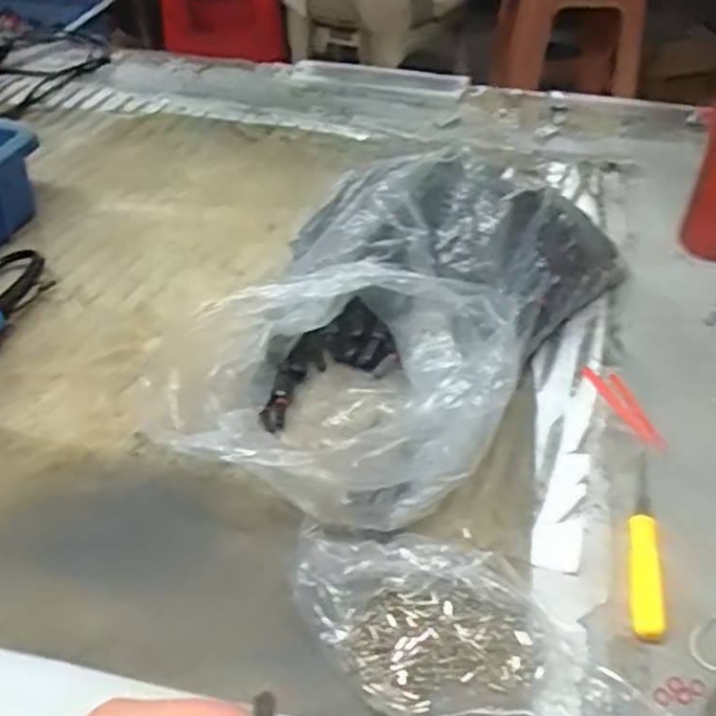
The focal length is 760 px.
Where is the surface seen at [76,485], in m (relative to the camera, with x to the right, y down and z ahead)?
(-0.167, 0.076, 0.462)

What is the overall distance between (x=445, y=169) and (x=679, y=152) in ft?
1.069

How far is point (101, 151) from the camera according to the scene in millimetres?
726

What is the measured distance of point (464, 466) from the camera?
0.416 m

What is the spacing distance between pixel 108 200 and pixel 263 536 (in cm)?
38.1

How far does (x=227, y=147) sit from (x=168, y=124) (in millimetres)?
73

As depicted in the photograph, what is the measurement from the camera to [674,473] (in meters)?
0.462

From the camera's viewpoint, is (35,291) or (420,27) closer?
(35,291)

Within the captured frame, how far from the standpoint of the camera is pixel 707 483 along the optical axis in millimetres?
458

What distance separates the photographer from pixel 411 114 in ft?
2.600

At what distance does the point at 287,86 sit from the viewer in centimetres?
83.6

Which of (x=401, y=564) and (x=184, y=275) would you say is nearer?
(x=401, y=564)

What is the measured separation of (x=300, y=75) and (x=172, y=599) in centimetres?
63.1

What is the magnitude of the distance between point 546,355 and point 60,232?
0.407m

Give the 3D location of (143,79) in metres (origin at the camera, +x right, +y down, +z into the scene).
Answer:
(-0.238, -0.309, 0.843)

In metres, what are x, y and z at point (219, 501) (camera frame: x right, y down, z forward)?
(-0.080, 0.083, 0.447)

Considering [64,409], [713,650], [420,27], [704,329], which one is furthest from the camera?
[420,27]

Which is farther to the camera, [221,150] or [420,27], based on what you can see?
[420,27]

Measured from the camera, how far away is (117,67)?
86.8 cm

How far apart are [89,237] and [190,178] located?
0.115 meters

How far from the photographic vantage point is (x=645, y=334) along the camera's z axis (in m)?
0.558

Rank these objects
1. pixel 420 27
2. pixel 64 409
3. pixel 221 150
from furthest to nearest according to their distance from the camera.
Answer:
pixel 420 27 > pixel 221 150 > pixel 64 409

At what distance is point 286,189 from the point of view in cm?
68.3
